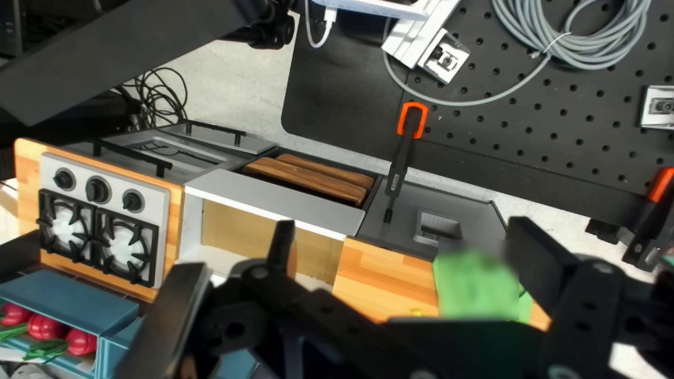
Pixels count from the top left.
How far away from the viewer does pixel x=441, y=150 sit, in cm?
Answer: 49.3 cm
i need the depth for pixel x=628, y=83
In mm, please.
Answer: 426 mm
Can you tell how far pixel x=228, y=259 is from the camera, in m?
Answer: 0.826 m
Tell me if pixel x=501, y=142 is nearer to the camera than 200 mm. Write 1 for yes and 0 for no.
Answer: 0
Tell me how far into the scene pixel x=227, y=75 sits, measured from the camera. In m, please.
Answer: 1.224 m
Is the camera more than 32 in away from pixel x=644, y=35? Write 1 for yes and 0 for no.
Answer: 0
